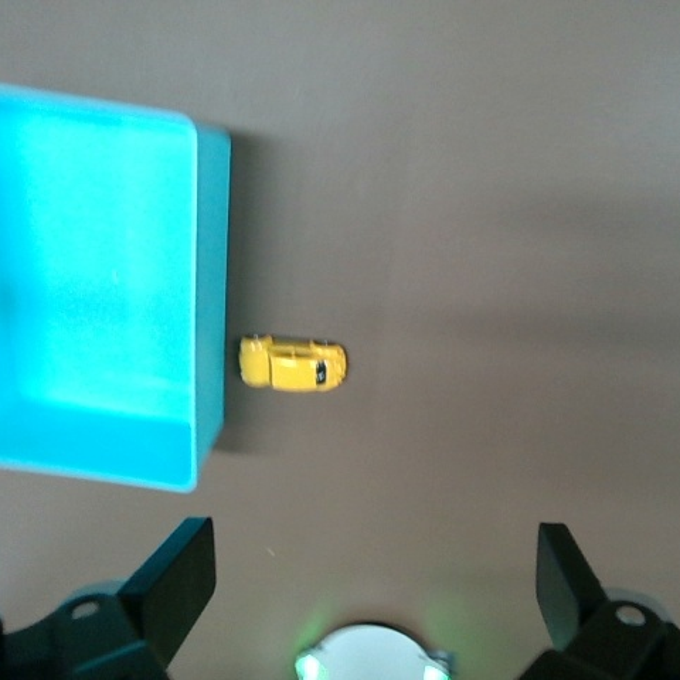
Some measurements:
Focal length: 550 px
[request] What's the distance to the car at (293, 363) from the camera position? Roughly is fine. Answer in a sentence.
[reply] The camera sees the car at (293, 363) at a depth of 53 centimeters.
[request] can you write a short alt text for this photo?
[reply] a toy car sits beside an open plastic bin on a plain surface, with gripper fingers at the bottom edge.
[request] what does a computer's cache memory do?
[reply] it keeps frequently used data close to the processor so it can be fetched faster.
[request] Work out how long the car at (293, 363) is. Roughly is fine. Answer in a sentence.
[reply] Lengthwise, the car at (293, 363) comes in at around 11 centimeters.
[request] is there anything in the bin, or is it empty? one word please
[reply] empty
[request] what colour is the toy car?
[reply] the toy car is yellow.
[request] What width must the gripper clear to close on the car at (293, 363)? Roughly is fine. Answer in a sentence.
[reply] To fit around the car at (293, 363), the fingers should spread 5 centimeters.
